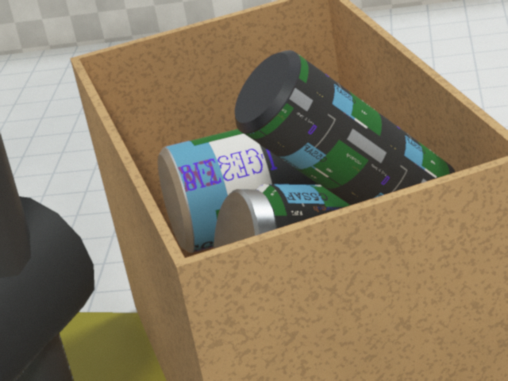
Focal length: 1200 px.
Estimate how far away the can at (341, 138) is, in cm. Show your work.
True span ≈ 5.2 cm
Edges: (312, 179), (367, 104)
Span in the image = √((367 − 312)² + (179 − 104)²) = 93 px
Distance from the camera = focal length × true span ÷ span in the image = 1200 × 5.2 ÷ 93 = 67.1 cm
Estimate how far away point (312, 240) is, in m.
0.613
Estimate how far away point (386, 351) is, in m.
0.662
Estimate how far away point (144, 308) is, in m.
0.873
